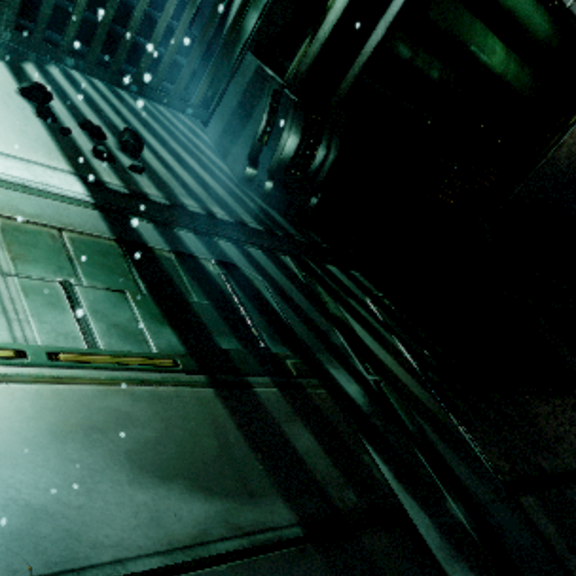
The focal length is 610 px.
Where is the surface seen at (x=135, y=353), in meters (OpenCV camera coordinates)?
(-0.55, 0.25, 2.20)

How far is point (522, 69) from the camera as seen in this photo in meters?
5.62

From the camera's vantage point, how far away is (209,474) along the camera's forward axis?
1929mm

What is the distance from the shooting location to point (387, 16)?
13.4 ft

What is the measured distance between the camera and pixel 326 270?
3.84 m

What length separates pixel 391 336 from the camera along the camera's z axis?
365 centimetres

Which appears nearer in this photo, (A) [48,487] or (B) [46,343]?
(A) [48,487]

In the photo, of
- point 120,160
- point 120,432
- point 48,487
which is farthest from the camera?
point 120,160

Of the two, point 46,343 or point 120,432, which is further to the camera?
point 46,343

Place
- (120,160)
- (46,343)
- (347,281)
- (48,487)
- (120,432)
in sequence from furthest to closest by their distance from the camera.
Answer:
(347,281) > (120,160) > (46,343) > (120,432) > (48,487)

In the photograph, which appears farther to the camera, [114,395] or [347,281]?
[347,281]

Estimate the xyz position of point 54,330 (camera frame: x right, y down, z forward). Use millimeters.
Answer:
(-793, 157, 2072)

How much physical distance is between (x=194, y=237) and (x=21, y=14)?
1804 mm

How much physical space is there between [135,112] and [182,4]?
1.08 metres

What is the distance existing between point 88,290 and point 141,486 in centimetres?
89

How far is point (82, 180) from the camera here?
2956mm

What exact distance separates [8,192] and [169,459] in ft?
4.41

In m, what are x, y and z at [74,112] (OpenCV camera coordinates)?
(-1.13, -0.88, 3.46)

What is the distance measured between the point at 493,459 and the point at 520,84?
12.3ft

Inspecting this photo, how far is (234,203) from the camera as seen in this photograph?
3779 mm

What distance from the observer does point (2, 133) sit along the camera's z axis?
2875 millimetres

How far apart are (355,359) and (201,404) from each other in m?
1.19

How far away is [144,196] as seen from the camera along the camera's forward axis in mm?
3197
